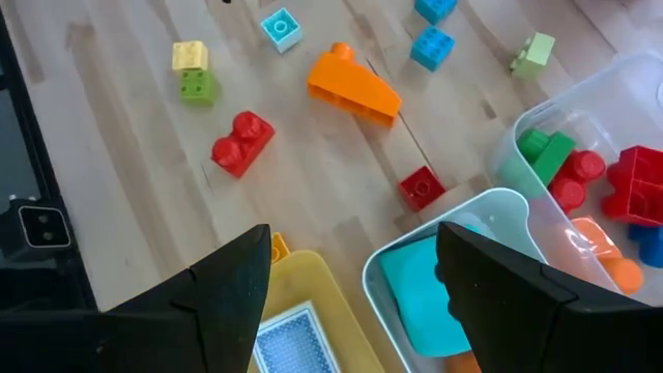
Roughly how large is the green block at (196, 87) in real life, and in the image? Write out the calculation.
Real span ≈ 3.8 cm
Opposite edges: (180, 87), (218, 87)
Span in the image = 218 − 180 = 38 px
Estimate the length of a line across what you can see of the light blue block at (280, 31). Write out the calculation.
Real span ≈ 3.3 cm
Opposite edges: (270, 38), (295, 21)
Span in the image = √((295 − 270)² + (38 − 21)²) = 30 px
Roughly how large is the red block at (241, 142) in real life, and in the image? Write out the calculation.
Real span ≈ 6.0 cm
Opposite edges: (222, 166), (261, 118)
Span in the image = √((261 − 222)² + (166 − 118)²) = 62 px
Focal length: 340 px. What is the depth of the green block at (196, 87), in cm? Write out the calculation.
Depth = focal length × real span / span in the image = 340 × 3.8 / 38 = 34.0 cm
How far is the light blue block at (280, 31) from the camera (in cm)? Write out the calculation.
Depth = focal length × real span / span in the image = 340 × 3.3 / 30 = 37.4 cm
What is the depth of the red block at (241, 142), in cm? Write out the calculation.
Depth = focal length × real span / span in the image = 340 × 6.0 / 62 = 32.9 cm
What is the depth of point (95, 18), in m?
0.402
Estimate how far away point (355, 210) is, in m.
0.337
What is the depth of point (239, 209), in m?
0.346
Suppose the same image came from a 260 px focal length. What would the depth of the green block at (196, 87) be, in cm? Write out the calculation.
Depth = focal length × real span / span in the image = 260 × 3.8 / 38 = 26.0 cm
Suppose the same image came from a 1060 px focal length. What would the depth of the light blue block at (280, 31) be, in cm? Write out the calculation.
Depth = focal length × real span / span in the image = 1060 × 3.3 / 30 = 116.6 cm
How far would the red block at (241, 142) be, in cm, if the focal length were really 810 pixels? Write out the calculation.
Depth = focal length × real span / span in the image = 810 × 6.0 / 62 = 78.4 cm
